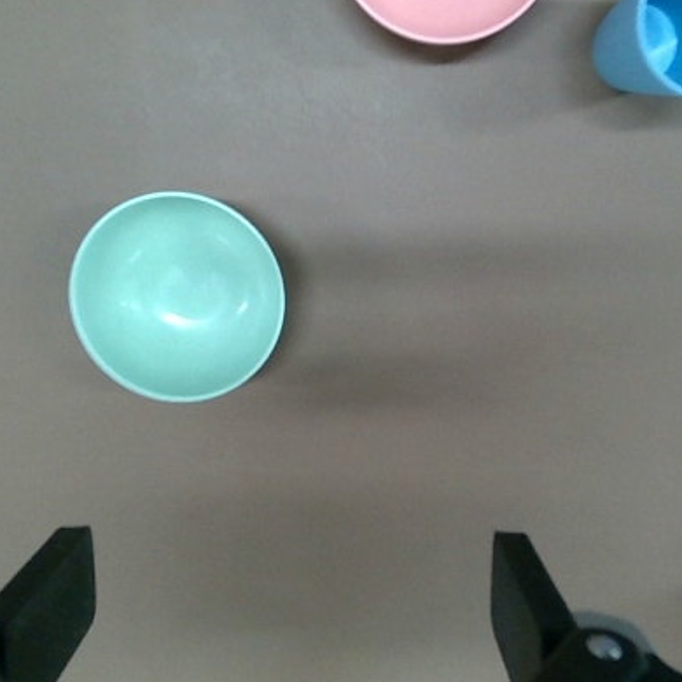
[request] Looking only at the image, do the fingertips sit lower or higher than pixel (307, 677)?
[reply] higher
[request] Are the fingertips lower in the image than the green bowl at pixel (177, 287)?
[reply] yes
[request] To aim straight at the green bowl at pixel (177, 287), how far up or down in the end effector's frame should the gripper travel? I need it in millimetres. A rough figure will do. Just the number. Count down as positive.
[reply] -32
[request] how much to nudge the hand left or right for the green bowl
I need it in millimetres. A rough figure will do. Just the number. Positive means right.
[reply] -102
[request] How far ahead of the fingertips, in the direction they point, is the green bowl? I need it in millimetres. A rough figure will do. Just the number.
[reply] 316
